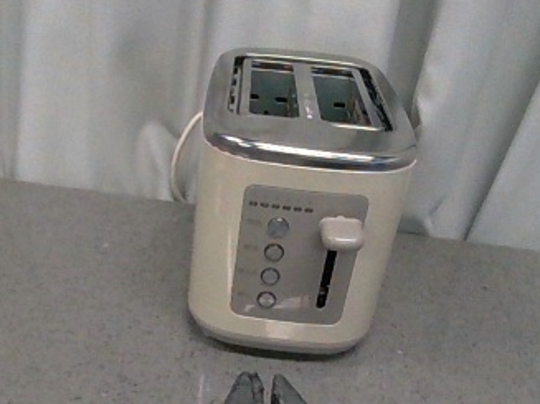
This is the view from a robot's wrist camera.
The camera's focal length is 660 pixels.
**Question:** How wide is the toaster, so I know how far to open the claw?
1) 37.5 inches
2) 5.6 inches
3) 19.9 inches
4) 10.6 inches
**Answer:** 2

